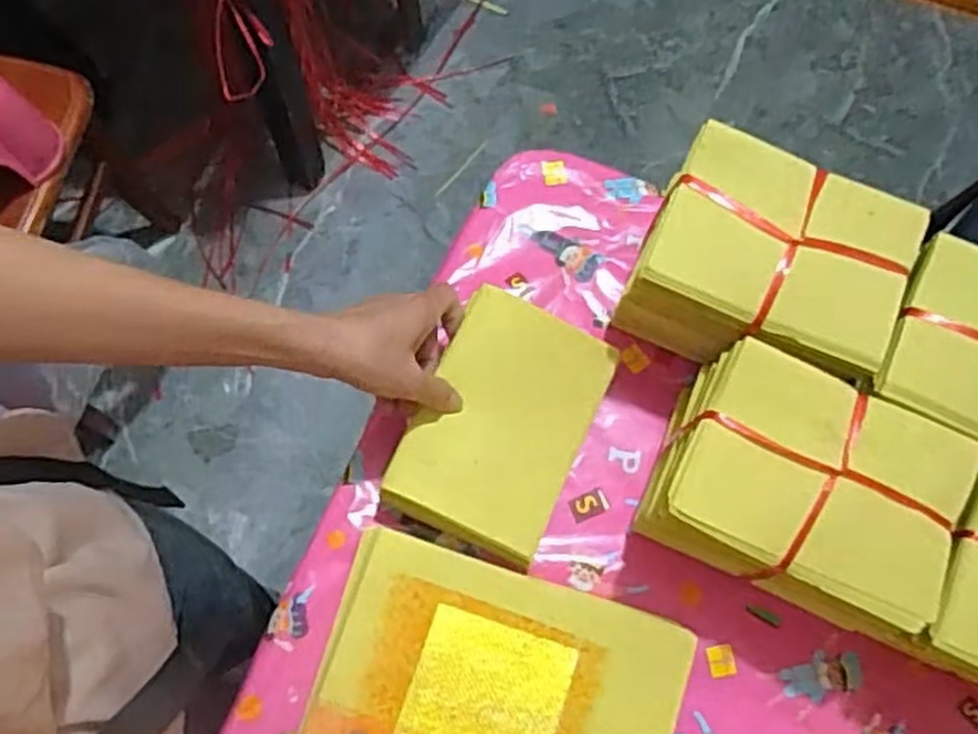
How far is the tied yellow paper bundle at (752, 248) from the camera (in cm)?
57.7
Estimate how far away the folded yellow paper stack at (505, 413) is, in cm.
57.8
